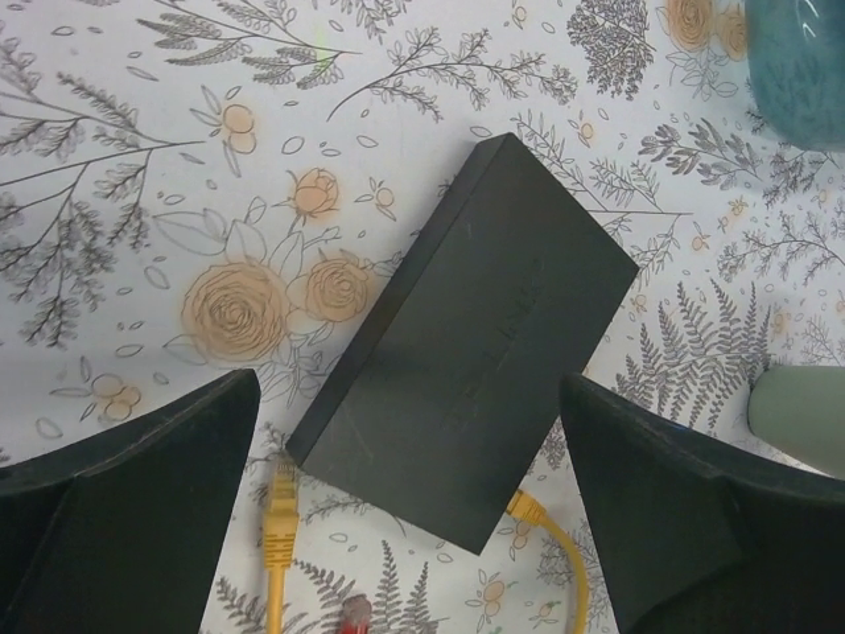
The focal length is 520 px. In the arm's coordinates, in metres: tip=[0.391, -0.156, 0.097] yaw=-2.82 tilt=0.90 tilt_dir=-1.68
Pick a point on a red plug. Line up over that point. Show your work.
Red plug: at (357, 606)
Going straight down, the gripper lands at: (325, 350)
Error right in the picture: about 0.014 m
Error up in the picture: about -0.119 m
Picture right, in the arm's axes = (cos(yaw), sin(yaw)) = (cos(-2.82), sin(-2.82)) = (-0.949, -0.316)
Picture up, in the arm's axes = (-sin(yaw), cos(yaw)) = (0.316, -0.949)
Move = error right * picture right + error up * picture up = 0.014 * (-0.949, -0.316) + (-0.119) * (0.316, -0.949) = (-0.051, 0.109) m
New position = tip + move = (0.391, -0.156) + (-0.051, 0.109) = (0.340, -0.047) m
Length of the move = sqrt((-0.051)^2 + 0.109^2) = 0.120 m
Lined up already (within 0.02 m)? 0.120 >= 0.02, so no
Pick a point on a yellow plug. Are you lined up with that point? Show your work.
Yellow plug: at (280, 514)
Going straight down, the gripper lands at: (325, 350)
Error right in the picture: about -0.023 m
Error up in the picture: about -0.062 m
Picture right, in the arm's axes = (cos(yaw), sin(yaw)) = (cos(-2.82), sin(-2.82)) = (-0.949, -0.316)
Picture up, in the arm's axes = (-sin(yaw), cos(yaw)) = (0.316, -0.949)
Move = error right * picture right + error up * picture up = -0.023 * (-0.949, -0.316) + (-0.062) * (0.316, -0.949) = (0.002, 0.066) m
New position = tip + move = (0.391, -0.156) + (0.002, 0.066) = (0.393, -0.090) m
Length of the move = sqrt(0.002^2 + 0.066^2) = 0.066 m
Lined up (within 0.02 m)? 0.066 >= 0.02, so no
